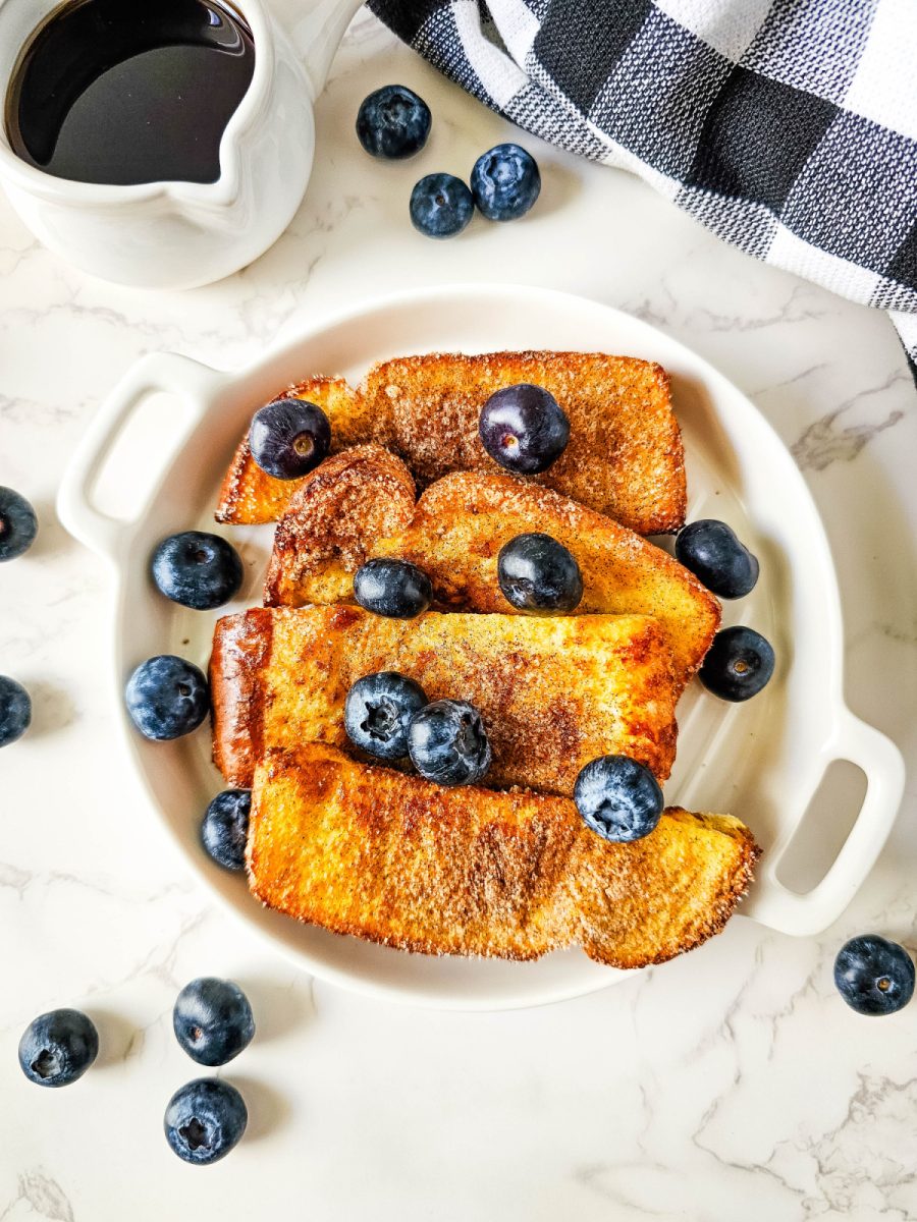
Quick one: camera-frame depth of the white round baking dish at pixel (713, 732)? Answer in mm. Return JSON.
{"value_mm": 293}
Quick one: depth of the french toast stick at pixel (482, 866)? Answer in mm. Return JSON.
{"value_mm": 270}
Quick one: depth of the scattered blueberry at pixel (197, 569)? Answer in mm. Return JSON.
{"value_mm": 284}
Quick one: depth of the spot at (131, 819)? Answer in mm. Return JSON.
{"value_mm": 306}
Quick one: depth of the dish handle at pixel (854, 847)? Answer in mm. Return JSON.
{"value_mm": 272}
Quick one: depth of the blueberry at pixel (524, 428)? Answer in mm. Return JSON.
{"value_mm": 268}
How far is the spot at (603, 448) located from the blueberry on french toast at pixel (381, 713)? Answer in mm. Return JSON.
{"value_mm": 72}
